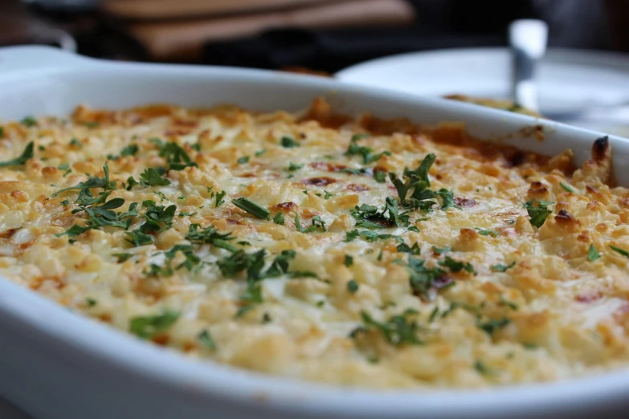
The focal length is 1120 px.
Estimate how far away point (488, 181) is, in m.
0.48
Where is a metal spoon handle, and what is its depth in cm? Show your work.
Position in the image: (526, 59)
Edge pixels: (524, 107), (528, 19)
Apparent size = √((528 - 524)² + (107 - 19)²) = 88 px
Real size ≈ 5.0 cm
Distance = focal length · real size / apparent size = 1120 · 5.0 / 88 = 63.6 cm
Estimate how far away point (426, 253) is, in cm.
43.2
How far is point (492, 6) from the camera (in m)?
0.89
